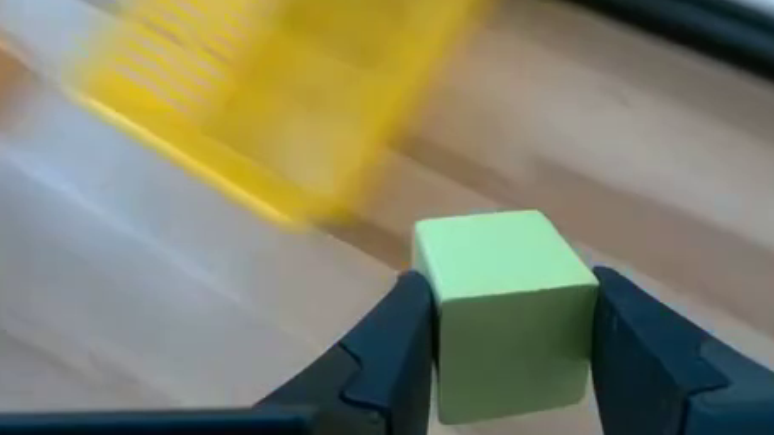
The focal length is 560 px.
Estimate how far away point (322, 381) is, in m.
0.065
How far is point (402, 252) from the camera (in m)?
0.236
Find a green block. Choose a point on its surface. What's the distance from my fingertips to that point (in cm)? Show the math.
Where the fingertips would meet: at (508, 296), depth ≈ 10.9 cm
Green block: at (504, 269), depth ≈ 10.0 cm
Ahead = object depth − fingertip depth = 10.0 − 10.9 = -0.9 cm
Right of the fingertips ≈ -0.2 cm
Down from the fingertips ≈ -0.6 cm
Straight-line distance = √(ahead² + right² + down²) = √((-0.9)² + (-0.2)² + (-0.6)²) = 1.1 cm
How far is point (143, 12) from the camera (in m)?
0.215
